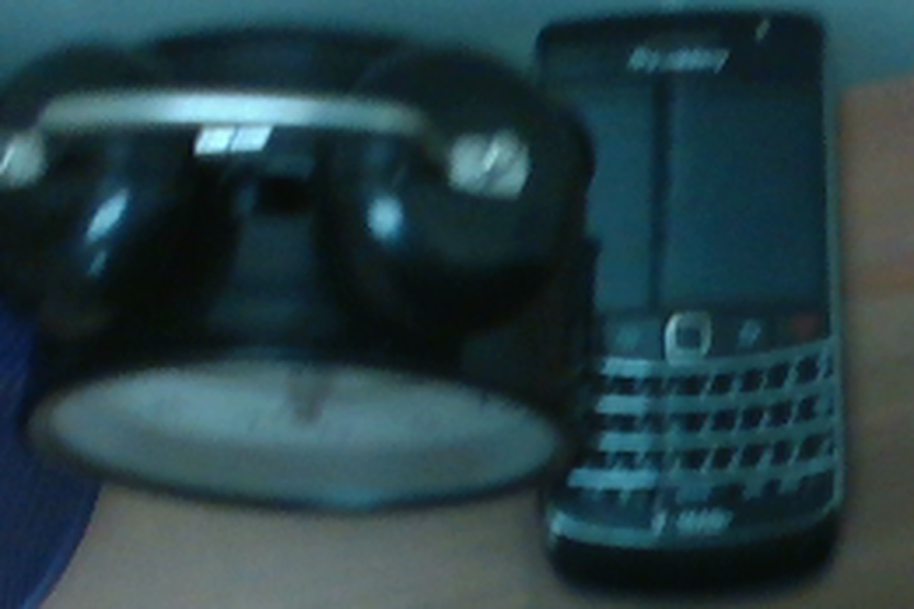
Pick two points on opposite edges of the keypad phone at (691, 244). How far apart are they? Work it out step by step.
Physical size ~ 10.9 cm
Opposite edges: (686, 11), (699, 578)
Size in pixels = sqrt((699 - 686)**2 + (578 - 11)**2) = 567 px
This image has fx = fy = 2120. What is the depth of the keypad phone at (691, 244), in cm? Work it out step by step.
Depth = focal length * physical size / size in pixels = 2120 * 10.9 / 567 = 40.8 cm
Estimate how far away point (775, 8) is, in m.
0.409
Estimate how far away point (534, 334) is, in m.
0.324
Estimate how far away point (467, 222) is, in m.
0.304
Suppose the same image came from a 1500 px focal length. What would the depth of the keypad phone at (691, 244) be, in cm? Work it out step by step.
Depth = focal length * physical size / size in pixels = 1500 * 10.9 / 567 = 28.8 cm
